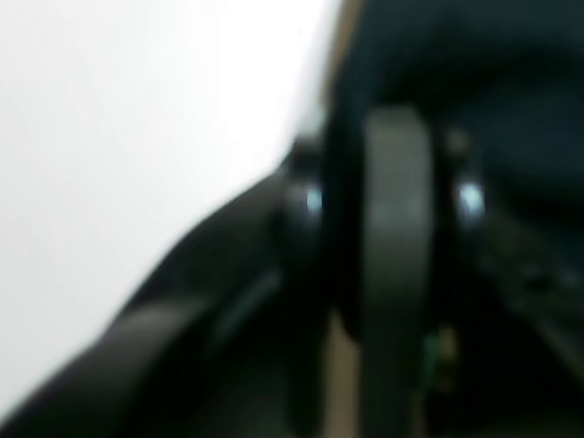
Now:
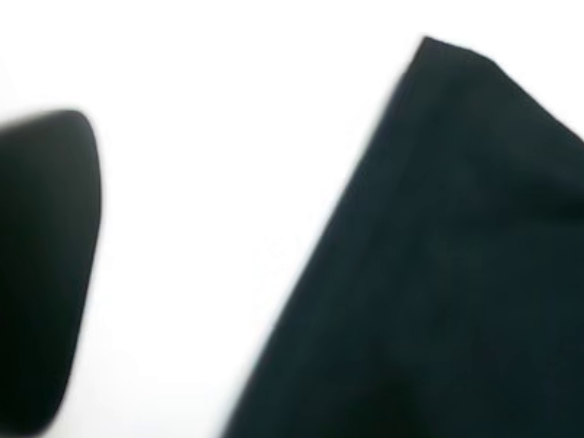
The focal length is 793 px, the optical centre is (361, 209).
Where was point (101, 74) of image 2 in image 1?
out of view
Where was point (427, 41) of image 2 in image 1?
out of view
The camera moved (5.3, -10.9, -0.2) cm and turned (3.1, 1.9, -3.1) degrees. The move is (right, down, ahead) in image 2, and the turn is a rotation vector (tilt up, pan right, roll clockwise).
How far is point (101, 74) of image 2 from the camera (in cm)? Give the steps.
Match in image 1: out of view, so can't triangulate
Estimated depth ≈ 22.4 cm
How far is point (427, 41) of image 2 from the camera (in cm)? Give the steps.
Match in image 1: out of view, so can't triangulate
Estimated depth ≈ 23.9 cm
